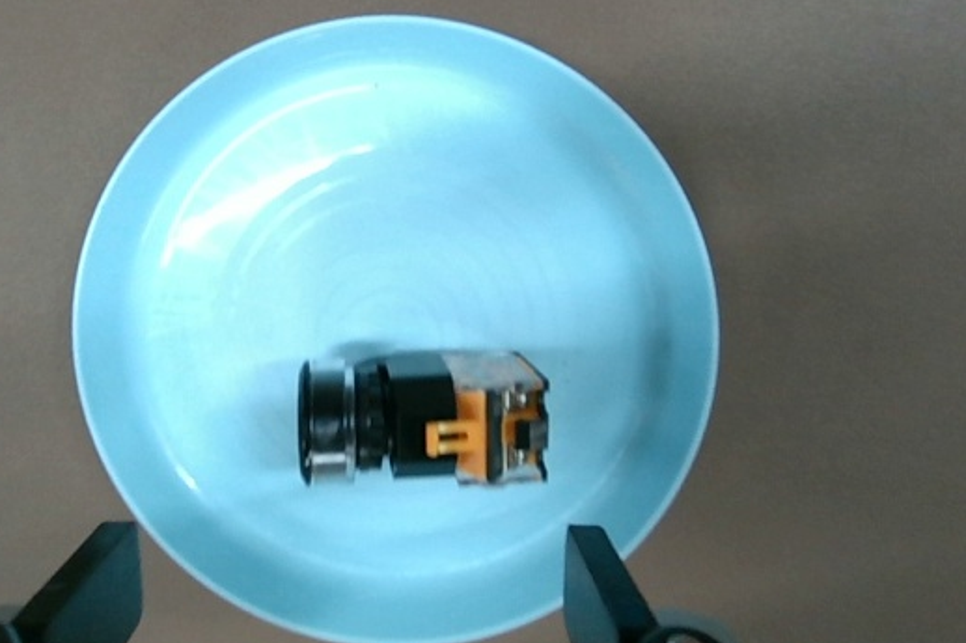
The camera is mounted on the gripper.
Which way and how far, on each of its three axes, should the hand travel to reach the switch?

right: 1.9 centimetres, up: 2.6 centimetres, forward: 2.8 centimetres

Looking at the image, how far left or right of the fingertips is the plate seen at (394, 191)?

right: 0.9 centimetres

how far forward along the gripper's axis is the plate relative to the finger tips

approximately 5.7 centimetres

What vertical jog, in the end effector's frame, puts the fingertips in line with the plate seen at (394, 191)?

up: 8.7 centimetres

